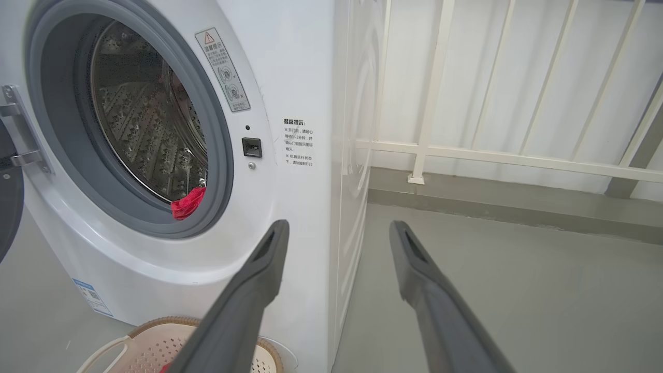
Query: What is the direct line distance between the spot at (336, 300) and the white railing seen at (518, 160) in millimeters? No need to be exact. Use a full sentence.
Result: The distance of the spot at (336, 300) from the white railing seen at (518, 160) is about 1081 millimeters.
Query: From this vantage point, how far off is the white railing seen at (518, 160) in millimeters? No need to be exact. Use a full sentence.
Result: The camera sees the white railing seen at (518, 160) at a depth of 1057 millimeters.
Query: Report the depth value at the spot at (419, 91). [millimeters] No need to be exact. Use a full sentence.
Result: The scene depth at the spot at (419, 91) is 1117 millimeters.
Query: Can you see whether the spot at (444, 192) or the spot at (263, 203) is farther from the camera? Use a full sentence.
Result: Of the pair the spot at (444, 192) and the spot at (263, 203), the one farther out is the spot at (444, 192).
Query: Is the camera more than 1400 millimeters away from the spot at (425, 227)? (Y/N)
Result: N
